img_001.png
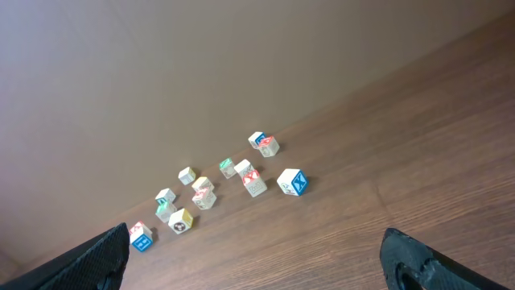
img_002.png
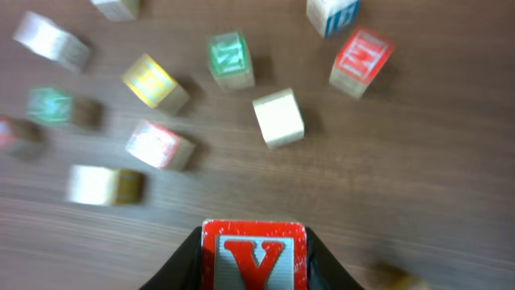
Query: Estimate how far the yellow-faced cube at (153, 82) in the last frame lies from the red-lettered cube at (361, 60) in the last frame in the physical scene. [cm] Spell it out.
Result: Seventeen centimetres.
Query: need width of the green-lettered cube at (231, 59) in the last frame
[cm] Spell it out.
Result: Four centimetres.
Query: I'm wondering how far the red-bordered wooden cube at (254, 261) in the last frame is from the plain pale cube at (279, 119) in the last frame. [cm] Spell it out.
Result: Thirteen centimetres.
